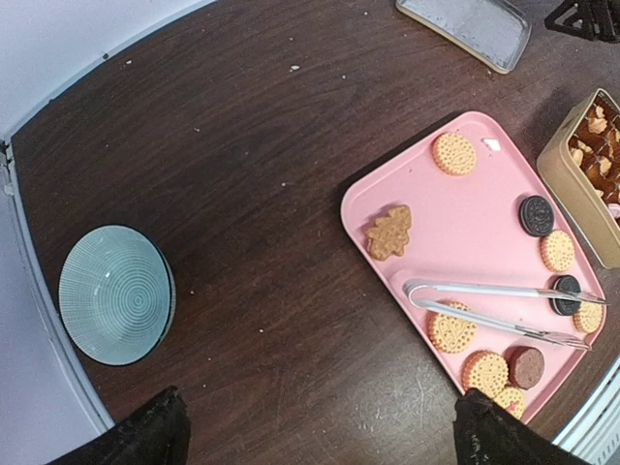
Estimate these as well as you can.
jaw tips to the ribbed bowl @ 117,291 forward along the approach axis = 0.146 meters
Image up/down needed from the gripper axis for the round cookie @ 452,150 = Up
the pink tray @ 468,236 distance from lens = 0.299 meters
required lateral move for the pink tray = Right
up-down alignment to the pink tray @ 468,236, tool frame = Down 0.032 meters
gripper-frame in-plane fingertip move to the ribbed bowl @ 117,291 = Left 0.181 meters, down 0.056 meters
